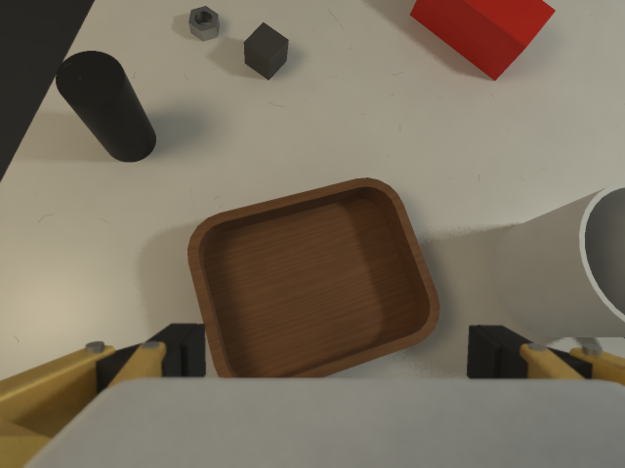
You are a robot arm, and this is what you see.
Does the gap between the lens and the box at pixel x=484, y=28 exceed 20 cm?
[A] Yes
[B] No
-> [A] Yes
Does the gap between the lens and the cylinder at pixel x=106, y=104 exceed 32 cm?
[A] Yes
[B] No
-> [B] No
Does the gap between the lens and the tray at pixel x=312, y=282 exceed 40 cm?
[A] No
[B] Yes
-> [A] No
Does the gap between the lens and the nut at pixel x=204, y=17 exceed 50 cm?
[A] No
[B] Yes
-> [A] No
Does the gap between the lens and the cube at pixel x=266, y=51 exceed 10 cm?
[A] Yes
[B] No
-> [A] Yes
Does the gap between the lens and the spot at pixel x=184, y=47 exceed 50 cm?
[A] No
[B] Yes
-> [A] No
